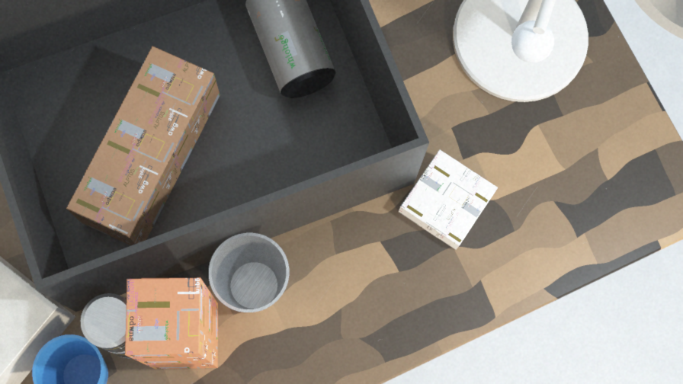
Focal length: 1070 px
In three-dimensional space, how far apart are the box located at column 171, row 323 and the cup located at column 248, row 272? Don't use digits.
Two hundred seven millimetres
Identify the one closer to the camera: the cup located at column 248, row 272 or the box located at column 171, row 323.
The box
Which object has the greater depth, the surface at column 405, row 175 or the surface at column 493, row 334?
The surface at column 493, row 334
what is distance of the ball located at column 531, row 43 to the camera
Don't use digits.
Nine hundred ninety-two millimetres
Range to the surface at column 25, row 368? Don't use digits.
One thousand one hundred twenty-six millimetres
